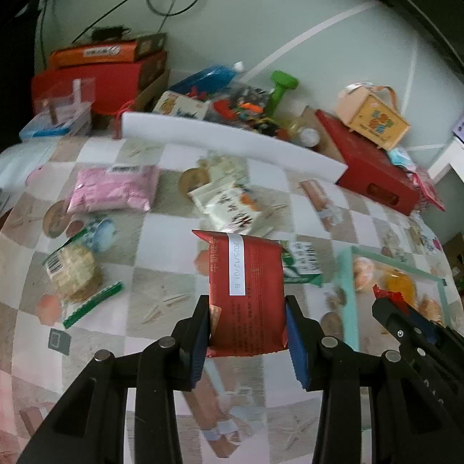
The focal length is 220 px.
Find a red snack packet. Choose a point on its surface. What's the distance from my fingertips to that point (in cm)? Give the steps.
Where the fingertips would meet: at (245, 303), depth ≈ 13.1 cm
Red snack packet: at (246, 286), depth ≈ 11.2 cm
Forward = object depth − fingertip depth = 11.2 − 13.1 = -1.9 cm
Right of the fingertips ≈ 0.1 cm
Down from the fingertips ≈ -1.4 cm
Distance = √(forward² + right² + down²) = √((-1.9)² + 0.1² + (-1.4)²) = 2.4 cm
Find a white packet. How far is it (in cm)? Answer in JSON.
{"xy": [232, 211], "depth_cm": 24.0}
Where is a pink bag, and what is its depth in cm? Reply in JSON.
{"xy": [114, 189], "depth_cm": 18.8}
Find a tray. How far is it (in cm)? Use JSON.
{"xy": [346, 286], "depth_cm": 24.5}
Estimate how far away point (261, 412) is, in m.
0.159
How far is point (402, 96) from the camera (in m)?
0.451
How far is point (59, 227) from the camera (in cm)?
17.5
